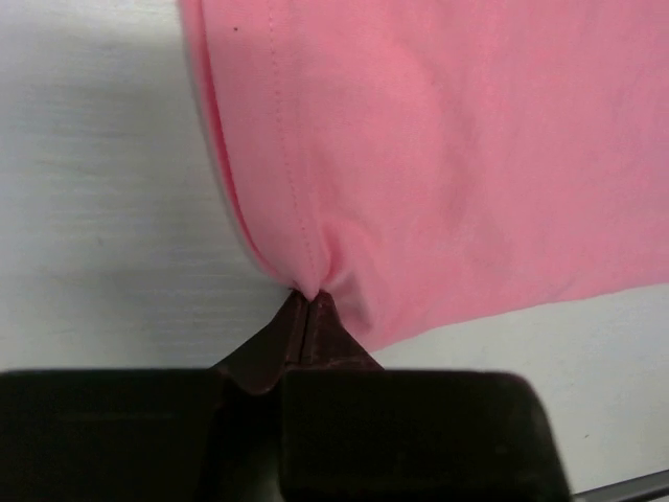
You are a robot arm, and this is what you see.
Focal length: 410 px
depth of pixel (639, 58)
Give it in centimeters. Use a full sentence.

Pixel (639, 58) is at a depth of 14.6 centimeters.

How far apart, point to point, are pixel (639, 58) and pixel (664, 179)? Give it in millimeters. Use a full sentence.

From pixel (639, 58) to pixel (664, 179) it is 61 millimeters.

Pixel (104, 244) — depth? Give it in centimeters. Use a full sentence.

The distance from the camera to pixel (104, 244) is 12.1 centimeters.

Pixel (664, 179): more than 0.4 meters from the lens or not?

no

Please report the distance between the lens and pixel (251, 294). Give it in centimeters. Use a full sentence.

In this image, the depth of pixel (251, 294) is roughly 14.4 centimeters.

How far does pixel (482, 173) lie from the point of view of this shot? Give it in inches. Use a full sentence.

Pixel (482, 173) has a depth from the camera of 5.9 inches.

